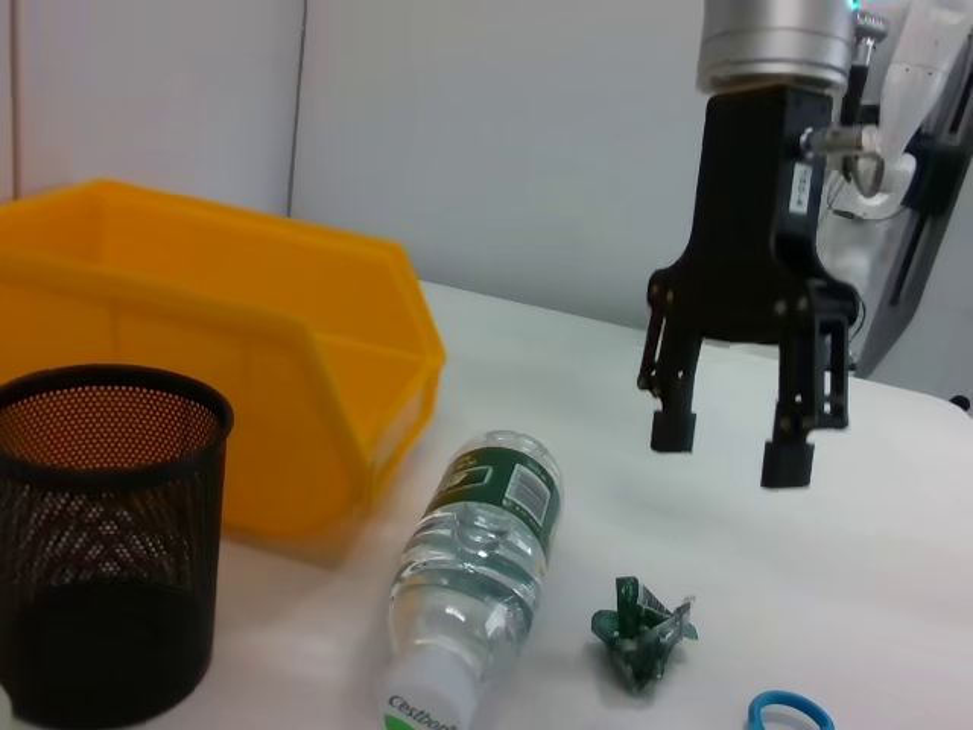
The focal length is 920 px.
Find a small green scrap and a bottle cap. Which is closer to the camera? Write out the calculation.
Small green scrap: pixel (640, 634), depth ≈ 38.7 cm
Bottle cap: pixel (431, 685), depth ≈ 30.8 cm
Comparison: 30.8 < 38.7
Closer to the camera: bottle cap
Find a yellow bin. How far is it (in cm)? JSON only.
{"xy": [292, 333], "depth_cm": 38.6}
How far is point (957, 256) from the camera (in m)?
1.885
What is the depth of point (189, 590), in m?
0.330
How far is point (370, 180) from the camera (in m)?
0.861
